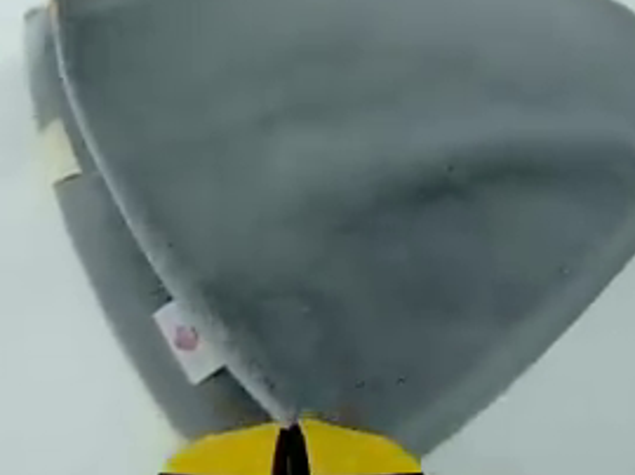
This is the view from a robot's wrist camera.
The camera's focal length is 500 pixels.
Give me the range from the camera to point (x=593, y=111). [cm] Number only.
22.2
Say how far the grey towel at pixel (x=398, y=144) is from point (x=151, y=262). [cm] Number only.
10.8
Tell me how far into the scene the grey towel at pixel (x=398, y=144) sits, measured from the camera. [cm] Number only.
20.1
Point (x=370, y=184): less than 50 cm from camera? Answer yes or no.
Yes
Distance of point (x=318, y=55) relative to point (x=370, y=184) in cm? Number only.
8.9
